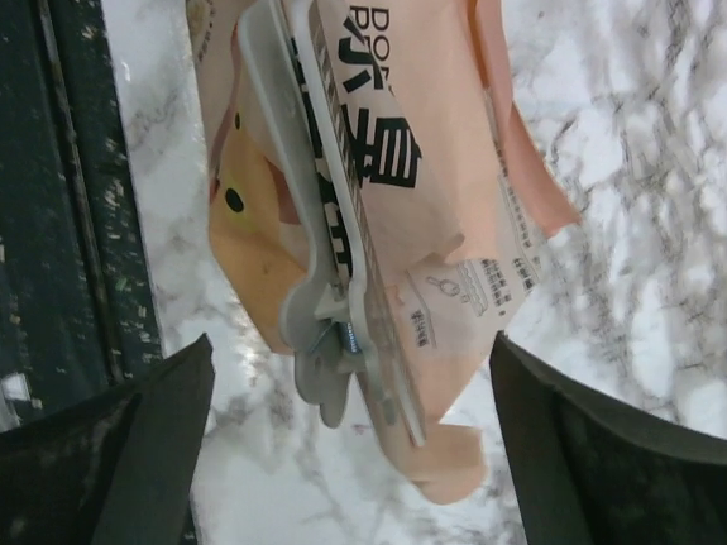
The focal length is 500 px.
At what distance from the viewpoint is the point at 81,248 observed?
0.284 m

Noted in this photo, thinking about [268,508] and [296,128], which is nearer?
[296,128]

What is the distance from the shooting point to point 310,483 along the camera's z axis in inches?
11.95

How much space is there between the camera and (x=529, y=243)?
7.71 inches

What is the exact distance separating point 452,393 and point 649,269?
0.168 meters

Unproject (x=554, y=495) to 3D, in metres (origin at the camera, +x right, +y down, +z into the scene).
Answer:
(0.038, 0.044, 0.096)

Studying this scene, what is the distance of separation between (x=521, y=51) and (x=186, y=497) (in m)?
0.264

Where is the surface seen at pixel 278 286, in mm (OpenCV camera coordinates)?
(-30, 5, 178)

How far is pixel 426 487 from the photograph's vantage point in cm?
18.2

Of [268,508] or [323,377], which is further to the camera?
[268,508]

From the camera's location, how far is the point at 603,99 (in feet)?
0.898

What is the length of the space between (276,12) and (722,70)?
0.286m

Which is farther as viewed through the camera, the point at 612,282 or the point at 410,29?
the point at 612,282

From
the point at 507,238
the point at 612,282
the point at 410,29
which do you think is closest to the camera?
the point at 410,29

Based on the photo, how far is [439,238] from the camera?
0.468 feet

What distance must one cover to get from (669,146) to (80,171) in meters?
0.334

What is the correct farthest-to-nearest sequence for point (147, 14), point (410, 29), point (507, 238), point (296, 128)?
point (147, 14)
point (507, 238)
point (410, 29)
point (296, 128)

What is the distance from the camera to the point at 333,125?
0.335 ft

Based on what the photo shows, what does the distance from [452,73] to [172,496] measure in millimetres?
141

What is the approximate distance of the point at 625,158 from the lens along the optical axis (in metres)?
0.279

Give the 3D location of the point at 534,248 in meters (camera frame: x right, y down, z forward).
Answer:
(0.069, -0.010, 0.199)

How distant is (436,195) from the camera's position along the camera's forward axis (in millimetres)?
135

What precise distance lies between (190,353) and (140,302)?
0.611 feet
